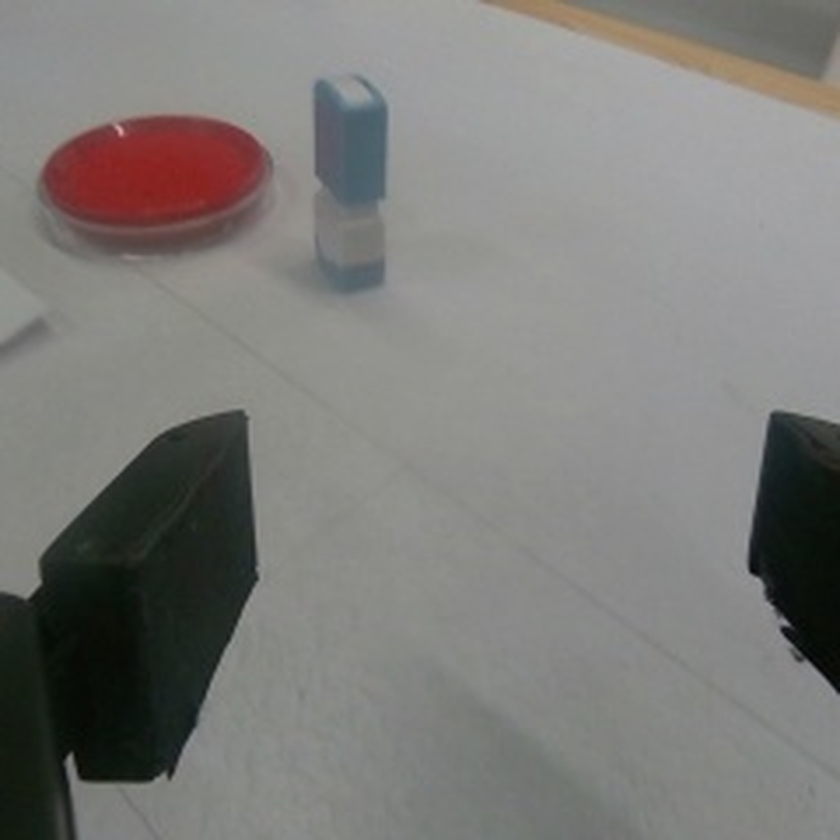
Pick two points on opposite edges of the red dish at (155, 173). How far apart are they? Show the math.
Real size ≈ 7.6 cm
Edge pixels: (43, 171), (264, 171)
Size in the image = 264 - 43 = 221 px
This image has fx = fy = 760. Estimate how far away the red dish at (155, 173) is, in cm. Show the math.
Distance = focal length × real size / size in the image = 760 × 7.6 / 221 = 26.1 cm
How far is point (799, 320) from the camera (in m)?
0.246
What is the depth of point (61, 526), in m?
0.177
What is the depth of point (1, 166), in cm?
29.4
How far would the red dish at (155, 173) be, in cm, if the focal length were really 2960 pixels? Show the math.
Distance = focal length × real size / size in the image = 2960 × 7.6 / 221 = 101.8 cm
